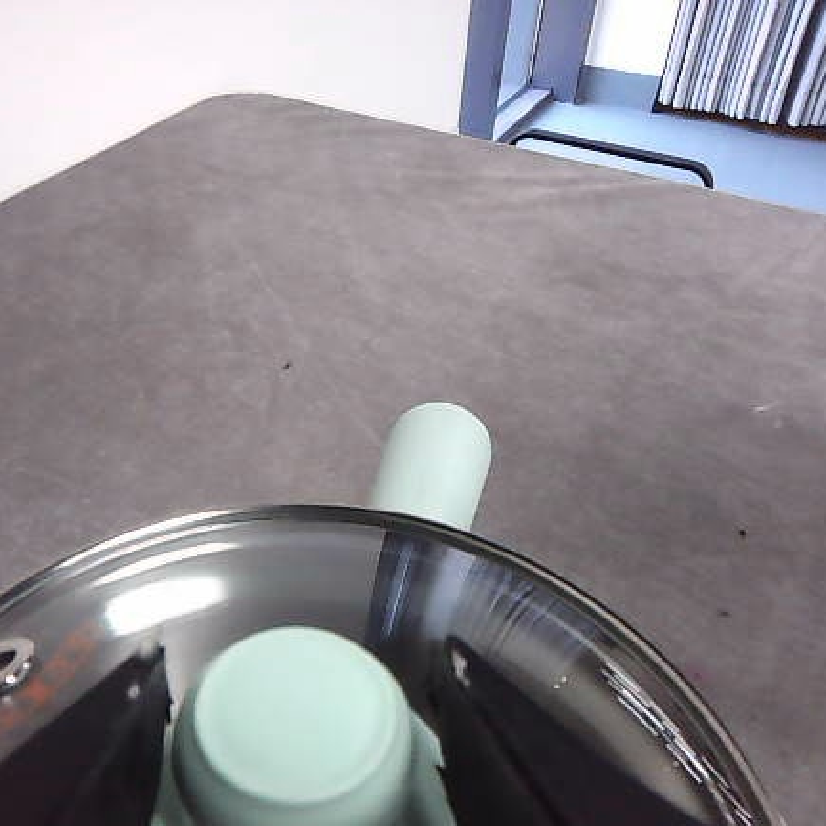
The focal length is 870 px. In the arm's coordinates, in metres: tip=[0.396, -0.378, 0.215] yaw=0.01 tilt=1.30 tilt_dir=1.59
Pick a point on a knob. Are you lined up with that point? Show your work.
Knob: pixel (293, 737)
Spot straight below the gripper: (310, 668)
Error right in the picture ≈ -0.001 m
Error up in the picture ≈ -0.016 m
Picture right, in the arm's axes = (cos(yaw), sin(yaw)) = (cos(0.01), sin(0.01)) = (1.000, 0.010)
Picture up, in the arm's axes = (-sin(yaw), cos(yaw)) = (-0.010, 1.000)
Move = error right × picture right + error up × picture up = -0.001 × (1.000, 0.010) + (-0.016) × (-0.010, 1.000) = (-0.001, -0.016) m
Goal = tip + move = (0.396, -0.378) + (-0.001, -0.016) = (0.395, -0.394) m
Length of the move = √((-0.001)² + (-0.016)²) = 0.016 m
Lined up (within 0.02 m)? 0.016 < 0.02, so yes
